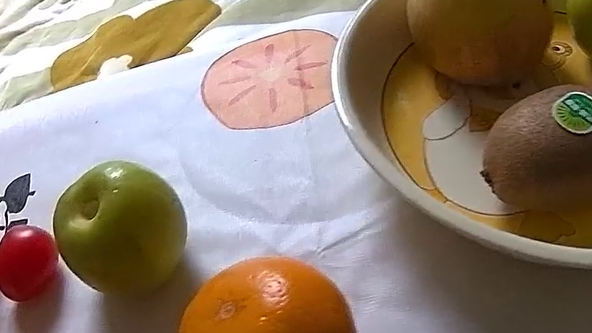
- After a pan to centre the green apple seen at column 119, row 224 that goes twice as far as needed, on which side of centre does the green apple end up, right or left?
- Right
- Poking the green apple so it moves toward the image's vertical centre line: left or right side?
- Left
